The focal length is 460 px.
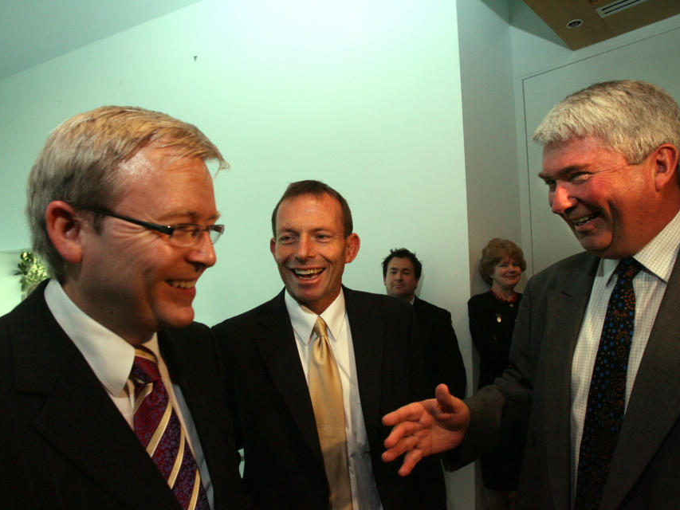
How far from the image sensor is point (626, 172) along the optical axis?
4.19 feet

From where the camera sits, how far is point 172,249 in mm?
1015

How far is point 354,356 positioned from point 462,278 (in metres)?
1.49

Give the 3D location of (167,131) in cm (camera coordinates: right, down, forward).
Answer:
(-39, -28, 104)

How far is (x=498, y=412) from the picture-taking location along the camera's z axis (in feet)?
5.11

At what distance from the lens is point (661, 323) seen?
121 cm

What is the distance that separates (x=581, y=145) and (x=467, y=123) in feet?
6.16

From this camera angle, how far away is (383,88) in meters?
3.39

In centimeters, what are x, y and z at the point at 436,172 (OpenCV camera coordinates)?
(65, -56, 314)

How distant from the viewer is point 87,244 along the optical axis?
3.22ft

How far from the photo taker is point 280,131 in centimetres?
389

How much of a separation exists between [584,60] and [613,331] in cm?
293

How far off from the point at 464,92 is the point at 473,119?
0.65ft

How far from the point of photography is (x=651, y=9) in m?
3.05

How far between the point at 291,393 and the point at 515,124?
122 inches

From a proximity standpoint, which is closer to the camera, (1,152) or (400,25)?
(400,25)

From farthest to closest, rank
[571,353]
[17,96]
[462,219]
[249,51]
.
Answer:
[17,96] > [249,51] > [462,219] > [571,353]

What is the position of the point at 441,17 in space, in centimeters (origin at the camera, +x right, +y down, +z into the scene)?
(69, -161, 315)

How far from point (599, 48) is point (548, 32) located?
0.40m

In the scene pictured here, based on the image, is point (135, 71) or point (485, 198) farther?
point (135, 71)

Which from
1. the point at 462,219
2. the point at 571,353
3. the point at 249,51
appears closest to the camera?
the point at 571,353

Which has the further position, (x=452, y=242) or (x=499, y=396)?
(x=452, y=242)

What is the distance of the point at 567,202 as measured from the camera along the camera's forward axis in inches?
54.0
